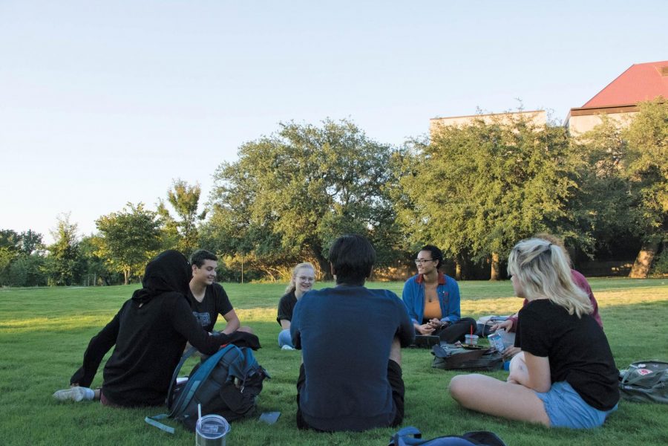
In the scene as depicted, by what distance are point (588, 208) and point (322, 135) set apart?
17.8m

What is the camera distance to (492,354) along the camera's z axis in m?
5.77

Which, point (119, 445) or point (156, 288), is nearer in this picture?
point (119, 445)

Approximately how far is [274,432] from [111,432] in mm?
1083

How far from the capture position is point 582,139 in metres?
32.2

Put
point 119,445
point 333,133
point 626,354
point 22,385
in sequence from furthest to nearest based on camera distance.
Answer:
point 333,133
point 626,354
point 22,385
point 119,445

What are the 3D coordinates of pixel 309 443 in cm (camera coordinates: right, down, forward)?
(-16, 137, 316)

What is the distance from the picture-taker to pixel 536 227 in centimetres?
2789

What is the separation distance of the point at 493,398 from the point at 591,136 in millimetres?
33193

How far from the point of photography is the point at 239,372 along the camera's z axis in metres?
3.63

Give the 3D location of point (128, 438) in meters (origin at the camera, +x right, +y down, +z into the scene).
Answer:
(-1.33, 1.39, 3.29)

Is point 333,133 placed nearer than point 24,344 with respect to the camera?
No

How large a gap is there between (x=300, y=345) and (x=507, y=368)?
10.8 ft

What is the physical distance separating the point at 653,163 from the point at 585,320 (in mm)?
30867

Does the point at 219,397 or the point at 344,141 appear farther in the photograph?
the point at 344,141

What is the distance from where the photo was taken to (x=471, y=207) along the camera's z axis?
29.3 m

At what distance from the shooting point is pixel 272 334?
9.05 m

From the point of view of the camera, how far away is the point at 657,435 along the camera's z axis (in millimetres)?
3357

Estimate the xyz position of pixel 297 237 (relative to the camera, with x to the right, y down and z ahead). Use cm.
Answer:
(-253, 100, 3491)

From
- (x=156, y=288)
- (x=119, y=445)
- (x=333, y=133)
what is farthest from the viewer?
(x=333, y=133)

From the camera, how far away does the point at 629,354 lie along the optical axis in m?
6.52

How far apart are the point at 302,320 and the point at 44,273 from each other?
41.3m

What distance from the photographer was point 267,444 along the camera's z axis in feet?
10.6
